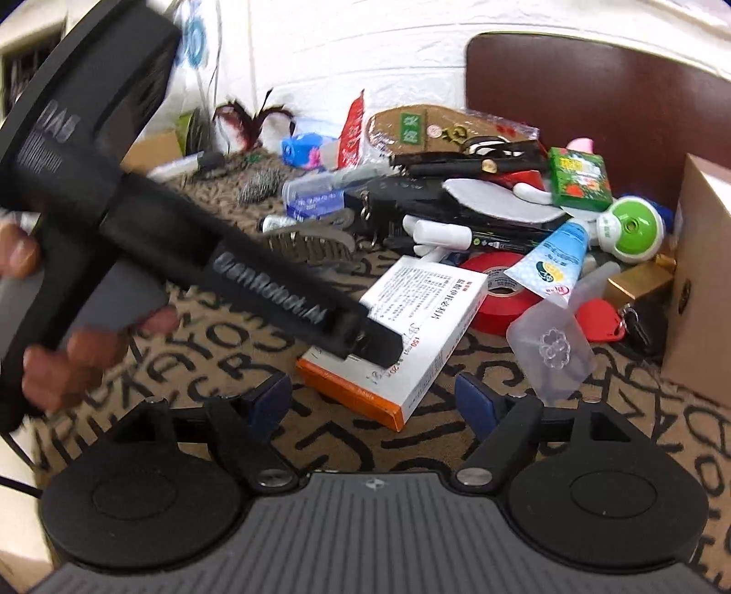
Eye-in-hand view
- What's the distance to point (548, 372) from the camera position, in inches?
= 7.0
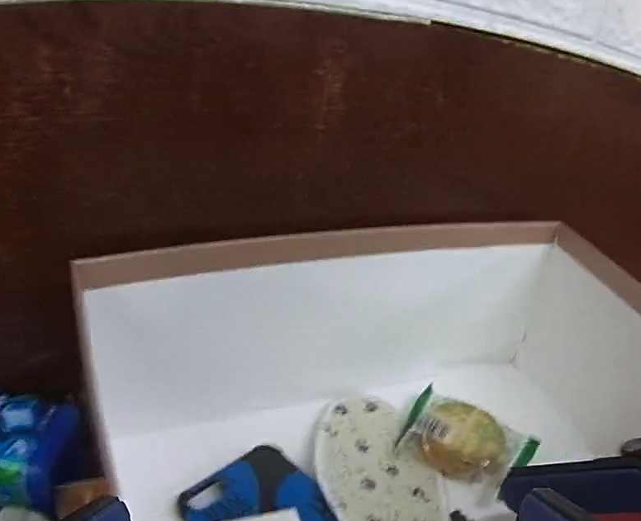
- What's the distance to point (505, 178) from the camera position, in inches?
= 14.5
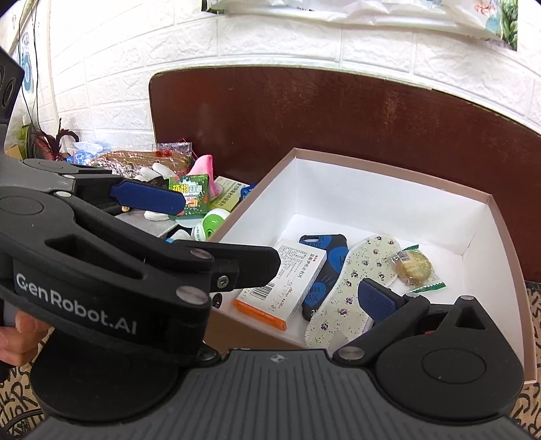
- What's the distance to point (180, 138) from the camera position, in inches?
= 18.1
